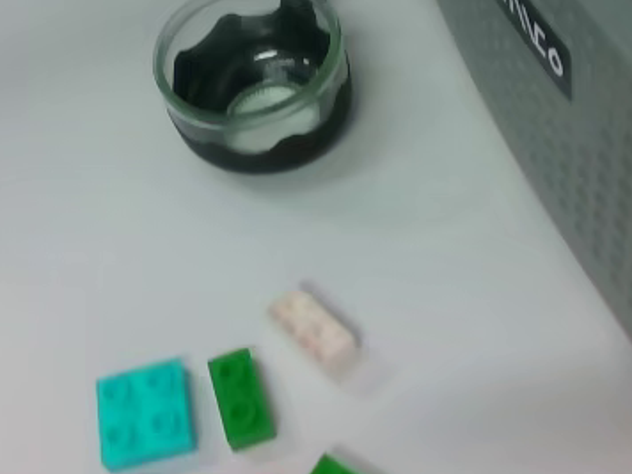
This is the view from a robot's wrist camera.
need width of the white block at pixel column 313, row 327
I need it in cm. Answer in JSON. Answer: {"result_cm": 1.6}
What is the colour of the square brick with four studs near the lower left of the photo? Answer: Turquoise
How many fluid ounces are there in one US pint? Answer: There are 16 US fluid ounces in one US pint.
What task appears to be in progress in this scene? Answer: Possibly sorting or picking up toy bricks
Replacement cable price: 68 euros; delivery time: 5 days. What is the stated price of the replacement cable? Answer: 68 euros
What is the real-world size of the white block at pixel column 313, row 327 at its longest (cm)? Answer in JSON. Answer: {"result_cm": 3.6}
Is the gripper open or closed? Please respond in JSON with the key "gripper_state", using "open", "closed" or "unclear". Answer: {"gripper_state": "unclear"}
